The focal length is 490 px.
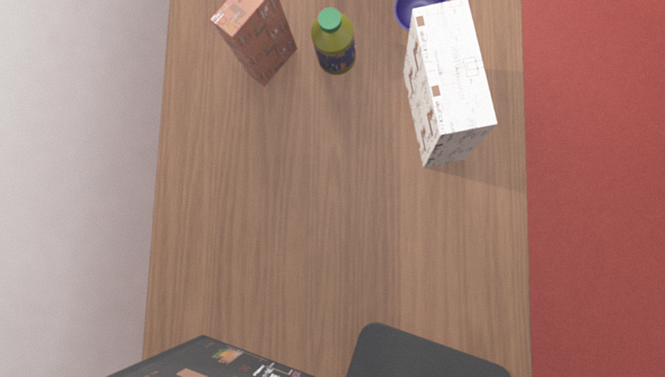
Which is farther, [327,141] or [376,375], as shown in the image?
[327,141]

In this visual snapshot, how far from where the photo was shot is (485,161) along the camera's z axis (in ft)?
2.401

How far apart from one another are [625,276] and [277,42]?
136.6 cm

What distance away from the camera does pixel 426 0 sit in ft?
2.523

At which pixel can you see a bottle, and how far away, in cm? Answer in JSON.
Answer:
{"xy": [334, 42], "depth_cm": 67.3}

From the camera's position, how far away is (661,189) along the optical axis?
5.097 ft

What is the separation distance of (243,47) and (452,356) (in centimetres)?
50.5

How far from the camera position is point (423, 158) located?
72.1 cm

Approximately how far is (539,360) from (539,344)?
0.153ft

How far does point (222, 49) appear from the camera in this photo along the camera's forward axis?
79.4 cm

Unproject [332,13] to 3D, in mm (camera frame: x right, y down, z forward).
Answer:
(1, -230, 651)

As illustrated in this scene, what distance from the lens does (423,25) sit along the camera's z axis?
0.562 meters

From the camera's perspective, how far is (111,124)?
3.064 feet

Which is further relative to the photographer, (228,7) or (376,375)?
(376,375)

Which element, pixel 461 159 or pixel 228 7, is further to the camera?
pixel 461 159

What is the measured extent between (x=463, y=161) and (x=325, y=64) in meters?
0.250

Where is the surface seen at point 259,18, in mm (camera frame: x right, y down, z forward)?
(-93, -215, 625)

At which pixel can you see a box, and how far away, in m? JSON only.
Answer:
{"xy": [446, 83], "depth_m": 0.550}

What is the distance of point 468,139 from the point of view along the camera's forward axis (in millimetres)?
594
